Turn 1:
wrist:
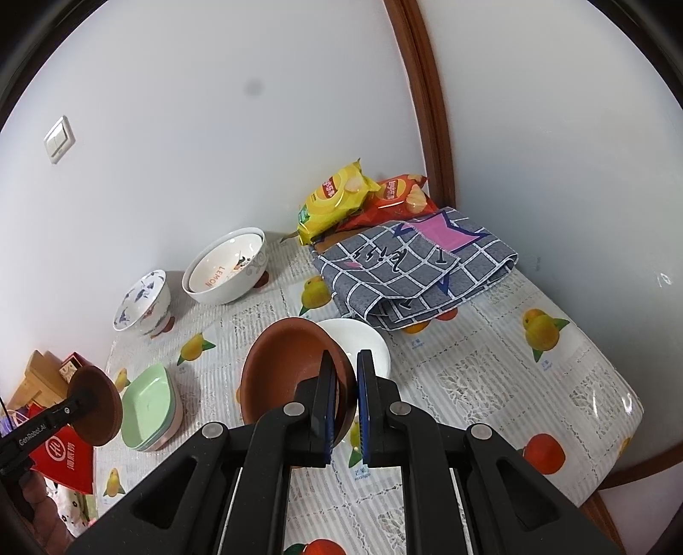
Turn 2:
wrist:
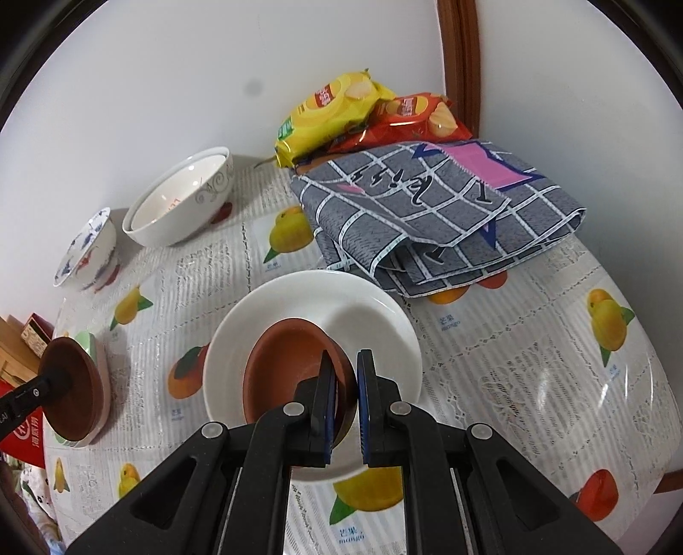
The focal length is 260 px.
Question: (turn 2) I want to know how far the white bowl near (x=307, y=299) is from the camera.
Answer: ~16.7 cm.

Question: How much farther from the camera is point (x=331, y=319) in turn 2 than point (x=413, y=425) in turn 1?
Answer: 9.9 cm.

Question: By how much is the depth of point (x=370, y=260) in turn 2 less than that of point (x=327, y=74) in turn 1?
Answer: 25.2 cm.

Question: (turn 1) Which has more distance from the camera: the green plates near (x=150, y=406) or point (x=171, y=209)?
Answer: Point (x=171, y=209).

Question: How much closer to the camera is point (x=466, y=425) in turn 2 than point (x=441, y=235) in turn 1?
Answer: 24.5 cm.

